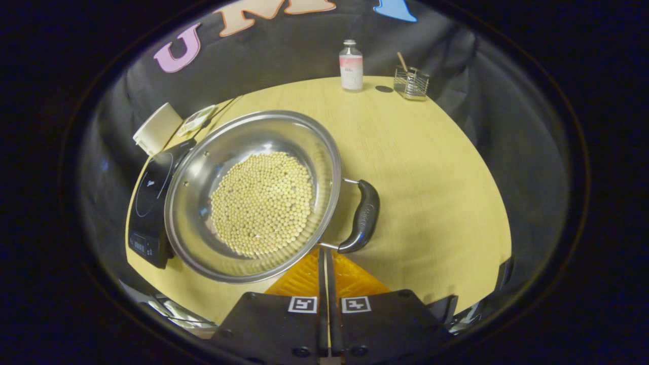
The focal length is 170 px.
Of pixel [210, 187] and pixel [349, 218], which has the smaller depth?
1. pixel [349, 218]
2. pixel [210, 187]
1

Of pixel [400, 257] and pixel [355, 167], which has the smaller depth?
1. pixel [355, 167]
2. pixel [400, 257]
2

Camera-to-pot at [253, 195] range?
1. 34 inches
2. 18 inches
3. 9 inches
3

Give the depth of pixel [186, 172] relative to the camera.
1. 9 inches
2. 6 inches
1

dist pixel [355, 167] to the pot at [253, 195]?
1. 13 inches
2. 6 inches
2

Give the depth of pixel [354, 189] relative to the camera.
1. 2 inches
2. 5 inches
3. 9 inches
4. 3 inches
3

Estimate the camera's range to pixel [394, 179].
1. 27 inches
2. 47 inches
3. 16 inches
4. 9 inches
4

